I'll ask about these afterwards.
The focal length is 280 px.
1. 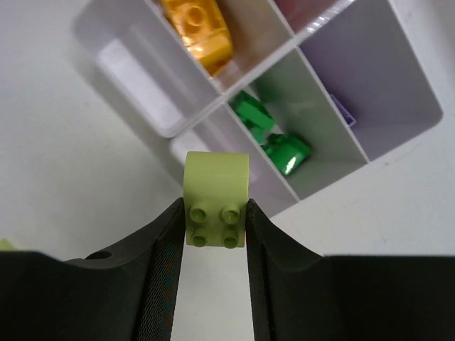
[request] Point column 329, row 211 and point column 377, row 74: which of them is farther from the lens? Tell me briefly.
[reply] Farther: point column 329, row 211
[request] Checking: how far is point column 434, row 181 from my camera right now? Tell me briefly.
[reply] Looks like 35.1 centimeters.
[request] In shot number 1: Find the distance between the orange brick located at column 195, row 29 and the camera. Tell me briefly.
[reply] Around 19.3 centimeters.
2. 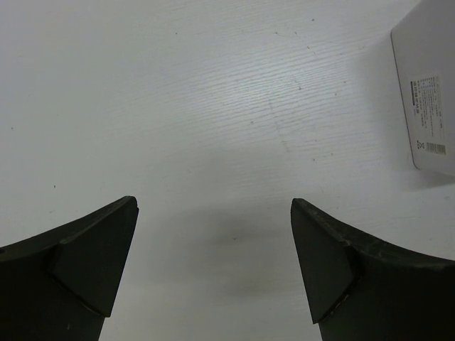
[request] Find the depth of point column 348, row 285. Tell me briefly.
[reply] That's 8.0 centimeters.
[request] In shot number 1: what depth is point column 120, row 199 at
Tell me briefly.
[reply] The depth is 26.5 centimeters.
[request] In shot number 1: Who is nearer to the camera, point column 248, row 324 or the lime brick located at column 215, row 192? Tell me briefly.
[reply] The lime brick located at column 215, row 192, by the look of it.
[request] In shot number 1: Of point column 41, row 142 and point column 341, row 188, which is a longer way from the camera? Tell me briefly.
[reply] Looks like point column 341, row 188.
